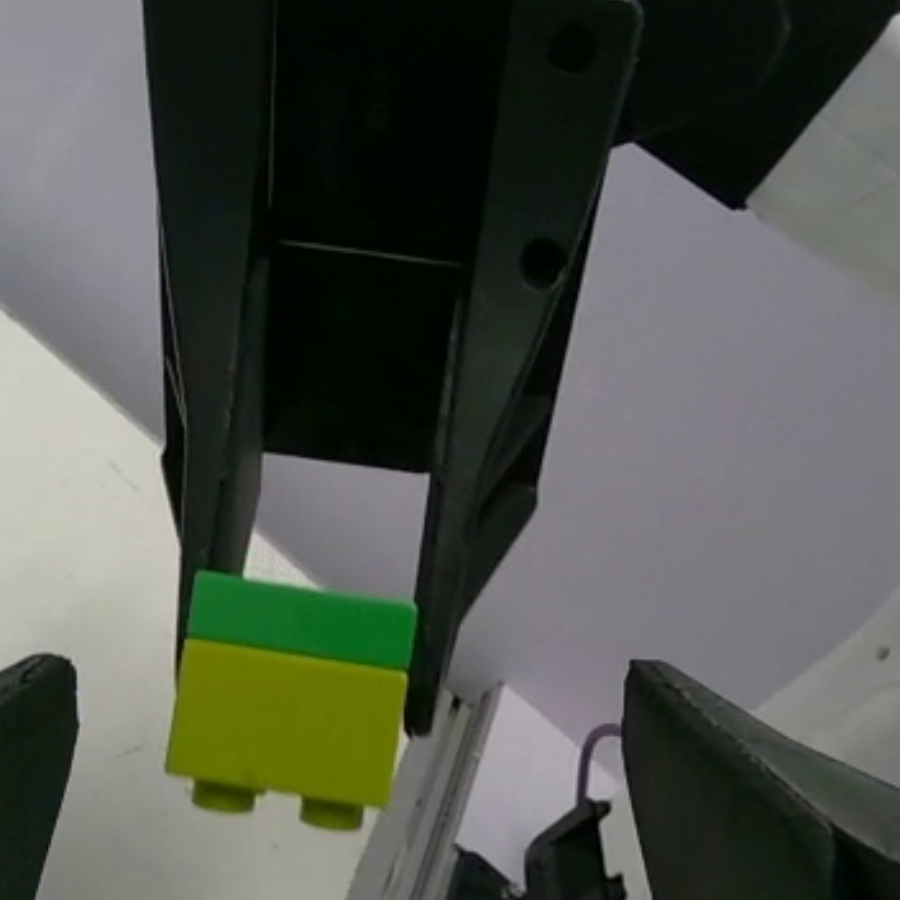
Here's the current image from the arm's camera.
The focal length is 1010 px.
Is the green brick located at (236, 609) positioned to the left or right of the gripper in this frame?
Left.
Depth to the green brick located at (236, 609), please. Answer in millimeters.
Around 143 mm.
